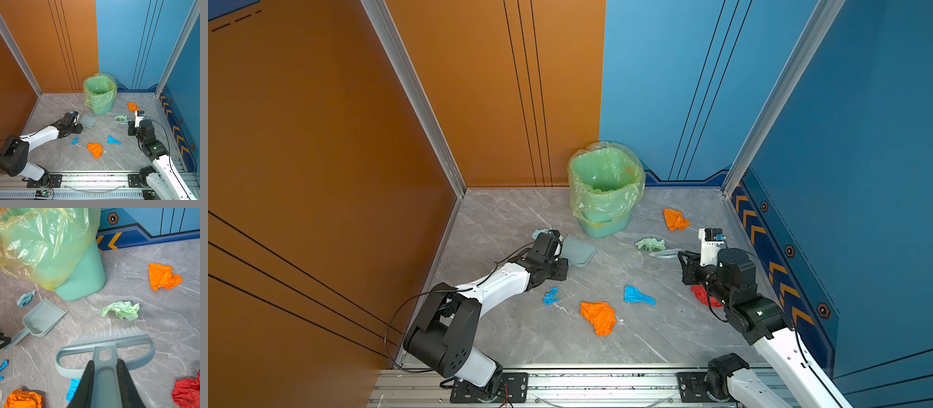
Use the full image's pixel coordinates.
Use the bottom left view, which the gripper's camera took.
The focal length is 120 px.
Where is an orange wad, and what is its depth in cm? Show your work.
Pixel: (23, 399)
Opposite edges: (7, 398), (43, 398)
Span in the image = 43 − 7 = 36 px
True span ≈ 8.7 cm
Depth = focal length × true span / span in the image = 120 × 8.7 / 36 = 29.0 cm
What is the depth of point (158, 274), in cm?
39.6
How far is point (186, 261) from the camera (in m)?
0.416
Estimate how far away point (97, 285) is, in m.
0.411
